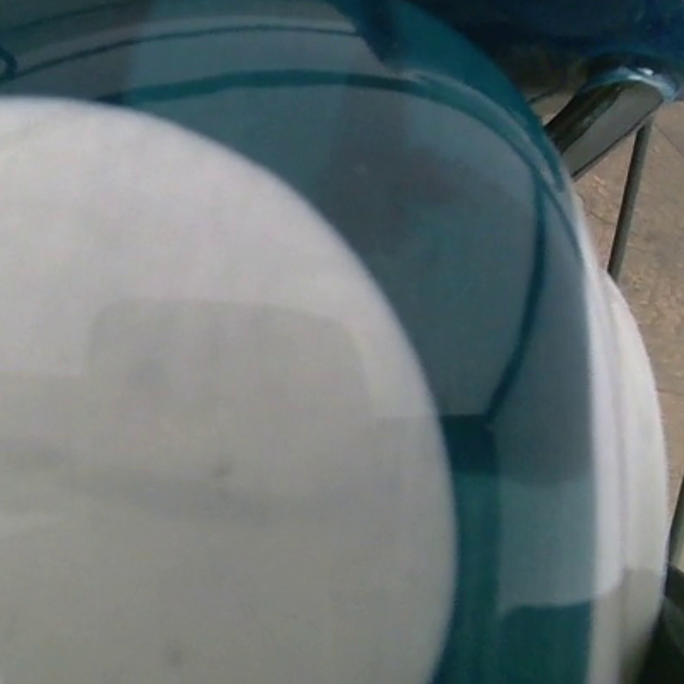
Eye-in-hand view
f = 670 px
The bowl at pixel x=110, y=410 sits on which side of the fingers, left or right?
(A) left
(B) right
A

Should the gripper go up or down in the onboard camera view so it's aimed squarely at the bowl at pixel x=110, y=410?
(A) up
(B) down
A

